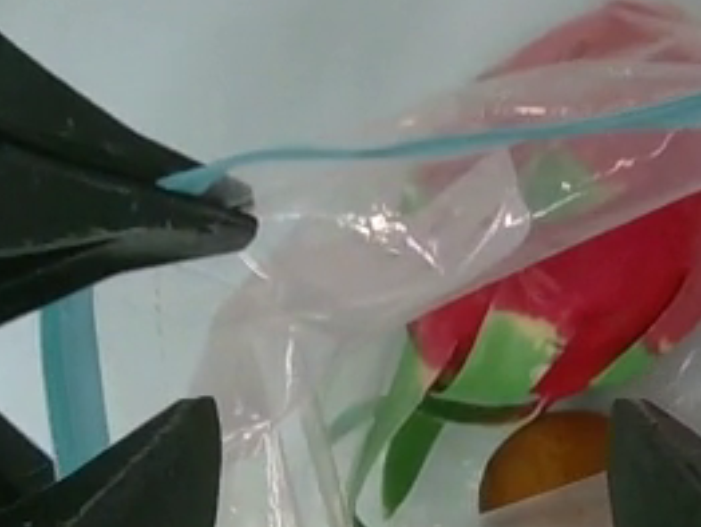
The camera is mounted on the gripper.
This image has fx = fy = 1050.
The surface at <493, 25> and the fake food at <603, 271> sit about 13.1 centimetres from each other.
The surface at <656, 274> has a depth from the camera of 27.3 centimetres.
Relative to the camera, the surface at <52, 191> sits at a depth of 17.0 centimetres.
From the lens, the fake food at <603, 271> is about 27.0 centimetres away.
